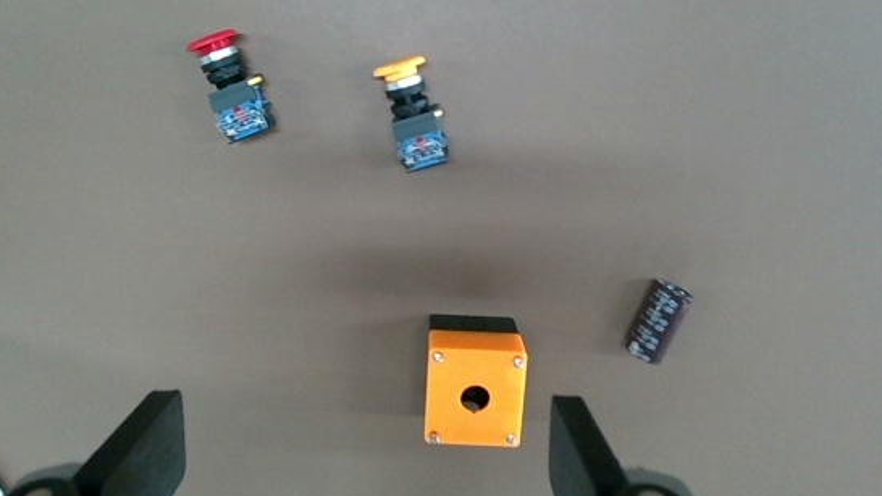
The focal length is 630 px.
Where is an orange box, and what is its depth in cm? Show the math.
Pixel: (477, 367)
Edge pixels: (473, 445), (479, 332)
Span in pixels = √((479 − 473)² + (445 − 332)²) = 113 px
Real span ≈ 8.4 cm
Distance from the camera = focal length × real span / span in pixels = 630 × 8.4 / 113 = 46.8 cm
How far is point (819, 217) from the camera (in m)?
0.492
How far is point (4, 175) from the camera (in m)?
0.495
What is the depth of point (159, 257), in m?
0.508
